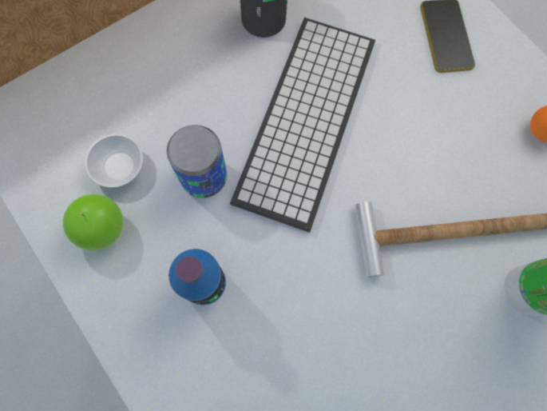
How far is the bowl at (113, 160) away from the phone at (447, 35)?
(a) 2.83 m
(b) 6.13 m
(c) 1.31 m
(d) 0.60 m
(d) 0.60 m

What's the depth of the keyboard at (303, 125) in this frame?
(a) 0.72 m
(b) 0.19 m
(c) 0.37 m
(a) 0.72 m

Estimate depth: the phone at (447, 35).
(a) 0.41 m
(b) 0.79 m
(b) 0.79 m

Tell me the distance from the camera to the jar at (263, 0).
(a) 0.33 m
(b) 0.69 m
(b) 0.69 m

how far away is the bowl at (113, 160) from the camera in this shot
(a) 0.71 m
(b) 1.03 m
(a) 0.71 m

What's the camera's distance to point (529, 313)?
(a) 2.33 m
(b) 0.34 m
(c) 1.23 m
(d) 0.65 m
(d) 0.65 m

